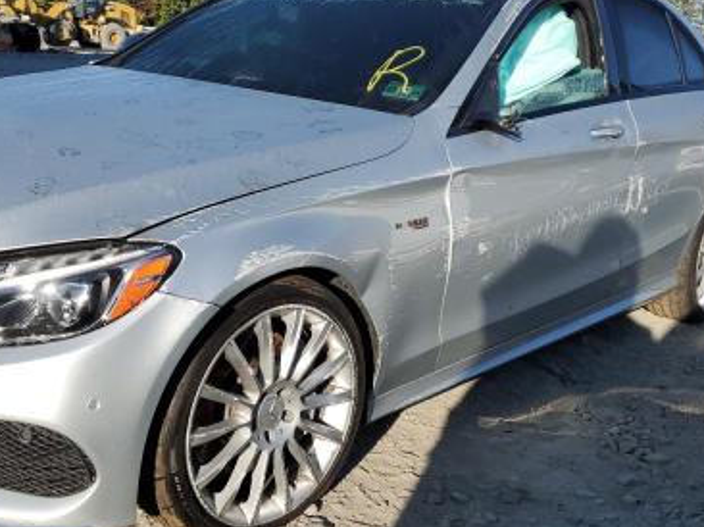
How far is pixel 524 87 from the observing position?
3.42 meters

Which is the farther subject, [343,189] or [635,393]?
[635,393]

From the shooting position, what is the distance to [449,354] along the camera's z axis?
314 centimetres

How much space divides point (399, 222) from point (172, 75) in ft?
4.05

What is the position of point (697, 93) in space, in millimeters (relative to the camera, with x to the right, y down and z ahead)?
(1553, -770, 4508)

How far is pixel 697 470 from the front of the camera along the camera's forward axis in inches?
133

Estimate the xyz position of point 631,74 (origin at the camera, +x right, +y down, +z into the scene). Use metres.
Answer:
(1.14, -0.78, 4.07)

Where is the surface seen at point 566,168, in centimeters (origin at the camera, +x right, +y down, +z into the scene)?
(75, -33, 346)

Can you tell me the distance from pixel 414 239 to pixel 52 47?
28149 mm

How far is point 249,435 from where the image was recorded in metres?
2.54

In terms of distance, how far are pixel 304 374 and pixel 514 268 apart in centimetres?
96

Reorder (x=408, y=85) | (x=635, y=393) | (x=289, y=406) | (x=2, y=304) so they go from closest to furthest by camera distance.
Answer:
(x=2, y=304) → (x=289, y=406) → (x=408, y=85) → (x=635, y=393)

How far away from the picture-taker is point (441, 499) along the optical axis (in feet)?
9.83

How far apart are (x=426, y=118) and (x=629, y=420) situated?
1507 mm

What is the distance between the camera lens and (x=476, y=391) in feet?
12.5

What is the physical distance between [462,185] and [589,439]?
1145 mm

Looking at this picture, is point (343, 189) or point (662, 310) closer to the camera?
point (343, 189)

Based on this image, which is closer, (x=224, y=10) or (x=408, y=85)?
(x=408, y=85)

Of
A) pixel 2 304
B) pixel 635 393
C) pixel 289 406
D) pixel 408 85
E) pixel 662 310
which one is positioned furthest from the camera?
pixel 662 310

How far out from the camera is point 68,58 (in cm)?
2385

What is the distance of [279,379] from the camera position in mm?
2577

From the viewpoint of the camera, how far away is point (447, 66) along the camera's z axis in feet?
10.4

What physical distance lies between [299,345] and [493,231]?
0.84 m
